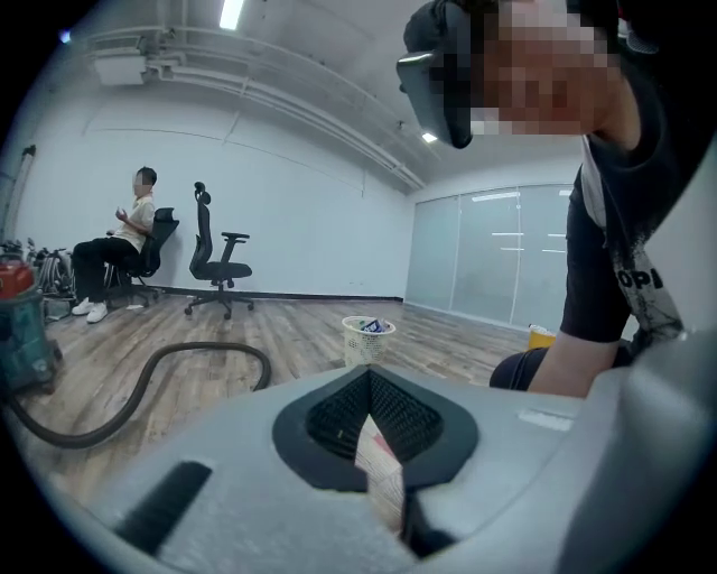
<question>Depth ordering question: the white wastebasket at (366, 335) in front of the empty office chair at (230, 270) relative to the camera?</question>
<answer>Yep</answer>
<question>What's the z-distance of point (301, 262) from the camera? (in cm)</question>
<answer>255.6 cm</answer>
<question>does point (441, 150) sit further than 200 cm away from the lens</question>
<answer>Yep</answer>
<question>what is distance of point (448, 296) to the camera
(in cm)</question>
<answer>313.5 cm</answer>
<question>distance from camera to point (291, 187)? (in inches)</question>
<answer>90.8 in</answer>
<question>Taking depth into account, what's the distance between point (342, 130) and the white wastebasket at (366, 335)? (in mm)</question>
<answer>3006 mm</answer>
